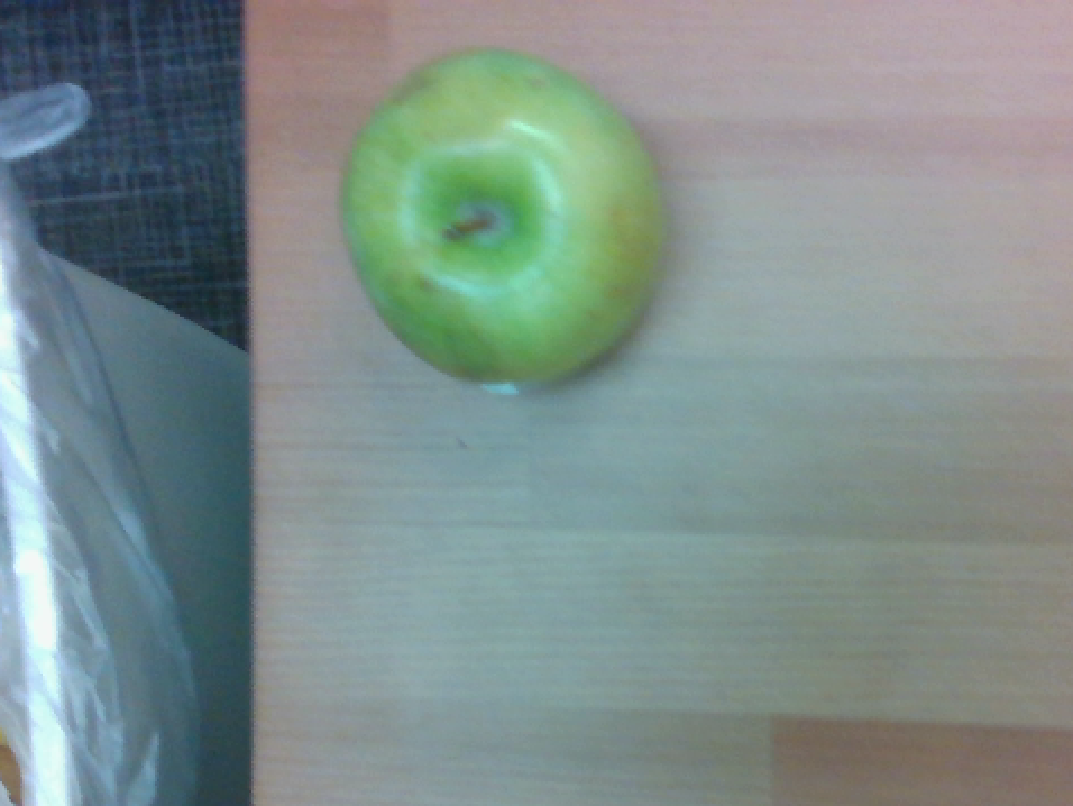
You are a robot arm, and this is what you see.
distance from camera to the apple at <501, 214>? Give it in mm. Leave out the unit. 303
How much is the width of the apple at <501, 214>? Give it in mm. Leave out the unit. 74
